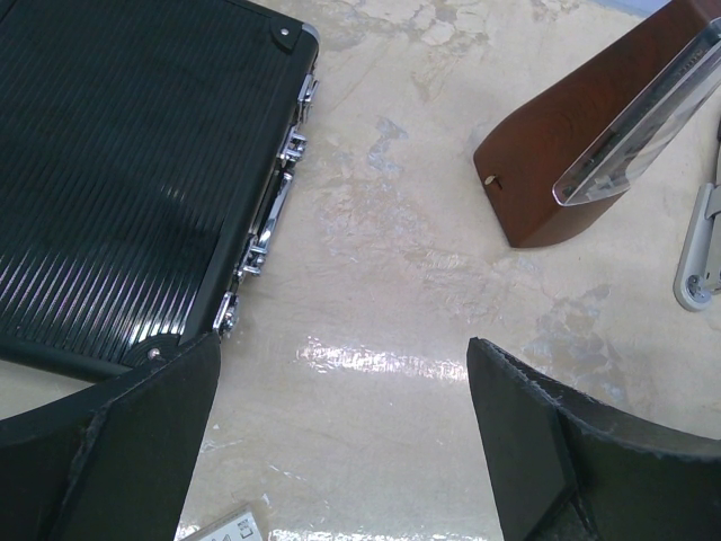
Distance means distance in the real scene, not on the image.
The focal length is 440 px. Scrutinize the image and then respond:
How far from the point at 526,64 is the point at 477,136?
4.77 inches

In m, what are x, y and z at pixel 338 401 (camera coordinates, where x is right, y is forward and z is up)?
(-0.022, 0.323, -0.094)

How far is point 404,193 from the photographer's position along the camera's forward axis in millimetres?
387

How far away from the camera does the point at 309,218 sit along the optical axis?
0.36 m

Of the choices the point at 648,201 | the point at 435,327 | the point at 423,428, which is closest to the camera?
the point at 423,428

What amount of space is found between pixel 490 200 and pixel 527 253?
59 millimetres

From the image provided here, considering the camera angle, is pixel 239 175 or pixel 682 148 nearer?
pixel 239 175

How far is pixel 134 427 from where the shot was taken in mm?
91

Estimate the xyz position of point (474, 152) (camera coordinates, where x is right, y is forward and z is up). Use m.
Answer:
(0.101, 0.412, 0.114)

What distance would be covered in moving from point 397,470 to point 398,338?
9.7 cm

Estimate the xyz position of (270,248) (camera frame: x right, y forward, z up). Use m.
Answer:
(-0.076, 0.346, 0.020)

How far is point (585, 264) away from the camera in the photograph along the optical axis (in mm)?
410

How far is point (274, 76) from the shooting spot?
320mm

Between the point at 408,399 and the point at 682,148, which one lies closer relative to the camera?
the point at 408,399

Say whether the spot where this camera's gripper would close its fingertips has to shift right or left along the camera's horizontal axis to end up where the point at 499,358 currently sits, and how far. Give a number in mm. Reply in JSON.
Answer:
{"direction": "right", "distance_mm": 44}

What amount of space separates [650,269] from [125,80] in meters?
0.48

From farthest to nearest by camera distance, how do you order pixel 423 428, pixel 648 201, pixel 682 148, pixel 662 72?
1. pixel 682 148
2. pixel 648 201
3. pixel 423 428
4. pixel 662 72

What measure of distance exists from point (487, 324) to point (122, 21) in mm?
355

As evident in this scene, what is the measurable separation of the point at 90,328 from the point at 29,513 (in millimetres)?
210

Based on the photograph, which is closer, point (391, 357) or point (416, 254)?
point (391, 357)

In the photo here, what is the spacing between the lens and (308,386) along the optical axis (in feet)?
1.05

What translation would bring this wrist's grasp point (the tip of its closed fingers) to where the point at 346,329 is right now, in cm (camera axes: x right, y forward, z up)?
(-0.8, 19.2, -1.8)

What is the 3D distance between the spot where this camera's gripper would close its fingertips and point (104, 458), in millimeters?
79

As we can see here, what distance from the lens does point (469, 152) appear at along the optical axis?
16.39 inches

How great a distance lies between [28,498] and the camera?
0.207 feet

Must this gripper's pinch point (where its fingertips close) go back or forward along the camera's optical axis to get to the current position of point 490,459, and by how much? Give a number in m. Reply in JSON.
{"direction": "back", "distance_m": 0.027}

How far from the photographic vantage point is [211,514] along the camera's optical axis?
28.4 cm
